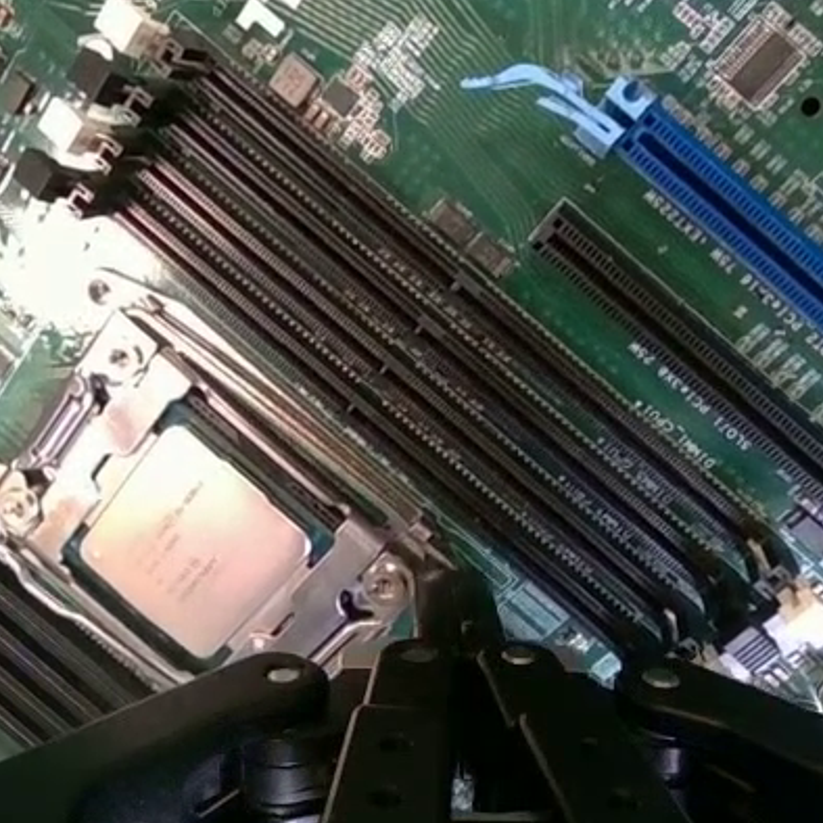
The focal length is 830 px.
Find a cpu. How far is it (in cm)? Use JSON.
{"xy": [189, 531], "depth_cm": 16.8}
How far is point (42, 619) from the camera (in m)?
0.191
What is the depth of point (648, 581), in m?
0.152
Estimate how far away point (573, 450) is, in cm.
14.8
